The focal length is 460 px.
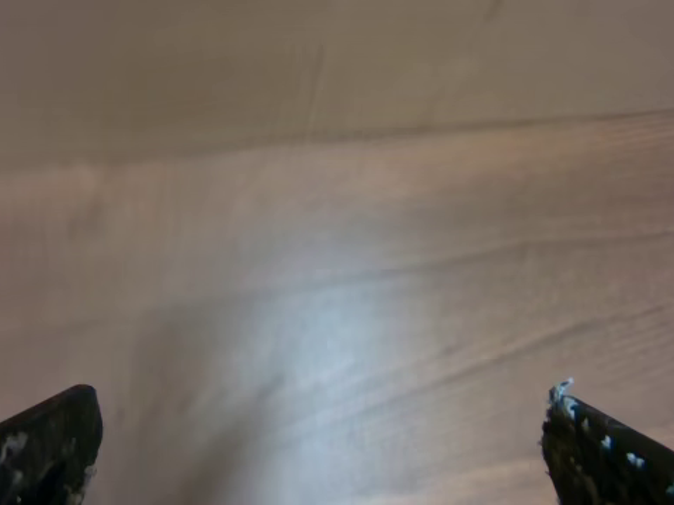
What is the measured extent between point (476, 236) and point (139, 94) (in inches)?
14.82

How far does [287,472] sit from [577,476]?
1.235ft

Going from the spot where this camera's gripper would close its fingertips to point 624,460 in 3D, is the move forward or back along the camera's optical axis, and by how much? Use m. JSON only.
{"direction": "back", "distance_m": 0.023}

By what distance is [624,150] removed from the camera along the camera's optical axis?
60.2 cm

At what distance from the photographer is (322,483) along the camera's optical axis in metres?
0.416

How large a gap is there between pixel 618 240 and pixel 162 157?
54.1 centimetres

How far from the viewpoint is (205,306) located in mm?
447

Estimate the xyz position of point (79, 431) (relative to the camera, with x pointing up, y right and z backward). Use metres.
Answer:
(-0.035, -0.050, -0.087)

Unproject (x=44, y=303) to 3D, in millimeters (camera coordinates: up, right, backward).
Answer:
(-48, -276, -422)

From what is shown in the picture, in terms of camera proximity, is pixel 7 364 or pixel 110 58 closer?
pixel 110 58

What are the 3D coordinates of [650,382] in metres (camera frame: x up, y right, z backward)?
(-0.143, 0.346, -0.504)

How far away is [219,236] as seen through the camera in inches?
18.58

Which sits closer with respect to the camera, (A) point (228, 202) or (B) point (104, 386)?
(B) point (104, 386)

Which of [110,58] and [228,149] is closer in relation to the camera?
[110,58]

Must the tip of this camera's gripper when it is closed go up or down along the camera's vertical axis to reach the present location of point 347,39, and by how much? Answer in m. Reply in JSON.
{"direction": "up", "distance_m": 0.216}

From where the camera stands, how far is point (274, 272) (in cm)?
47.0

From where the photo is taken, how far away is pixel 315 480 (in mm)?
416

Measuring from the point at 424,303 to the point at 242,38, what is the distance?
309mm

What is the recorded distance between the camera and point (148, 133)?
0.454 meters

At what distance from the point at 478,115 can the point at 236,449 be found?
455 mm

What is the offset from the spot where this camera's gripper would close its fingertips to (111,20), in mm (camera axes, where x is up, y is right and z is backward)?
(201, -159, -227)

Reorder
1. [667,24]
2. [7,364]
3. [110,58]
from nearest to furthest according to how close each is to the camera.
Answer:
[110,58] < [7,364] < [667,24]

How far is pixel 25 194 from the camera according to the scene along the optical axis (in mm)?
451

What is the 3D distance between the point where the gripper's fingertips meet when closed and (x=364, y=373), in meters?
0.370

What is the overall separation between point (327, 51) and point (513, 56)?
0.640 ft

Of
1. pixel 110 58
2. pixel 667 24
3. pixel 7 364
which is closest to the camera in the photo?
pixel 110 58

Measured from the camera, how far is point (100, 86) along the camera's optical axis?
38.0cm
